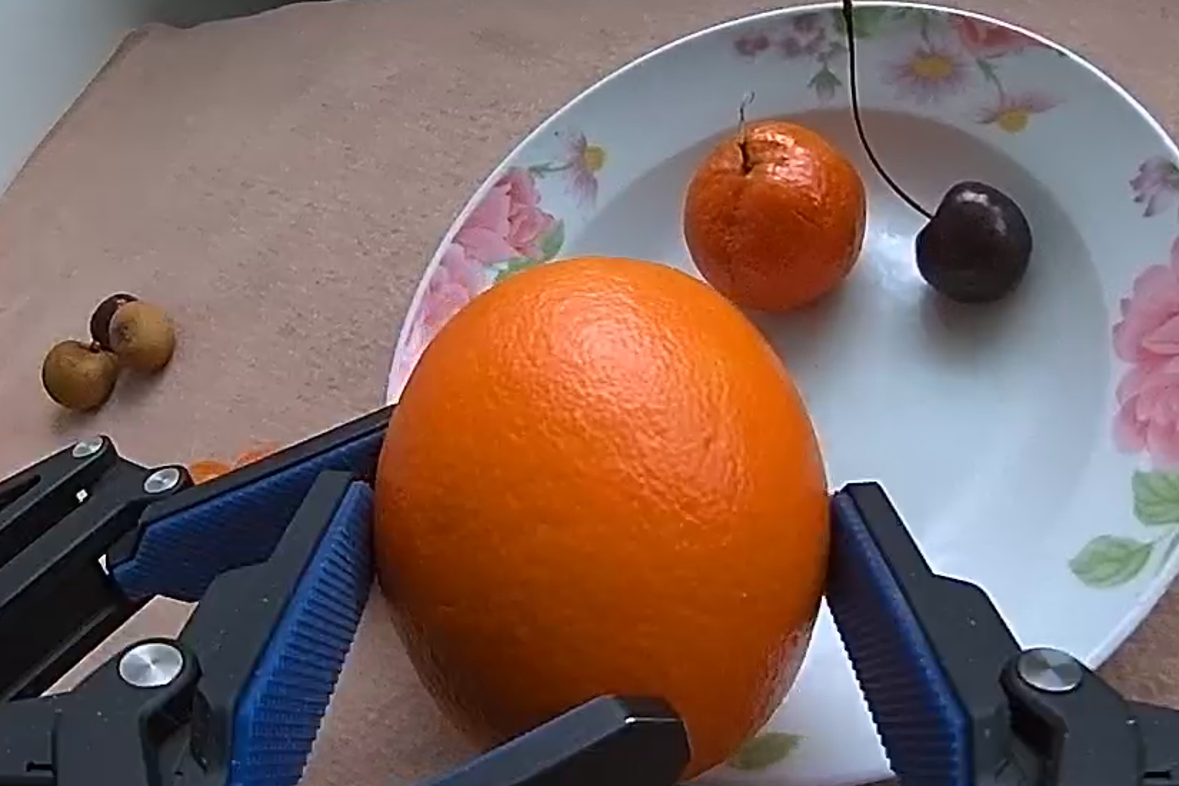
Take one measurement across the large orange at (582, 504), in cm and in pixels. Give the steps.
Physical span: about 5.7 cm
Opposite edges: (378, 477), (827, 538)
Span in pixels = sqrt((827 - 378)^2 + (538 - 477)^2) = 453 px
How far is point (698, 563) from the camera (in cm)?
9.4
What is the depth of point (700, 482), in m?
0.097
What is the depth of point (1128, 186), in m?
0.154
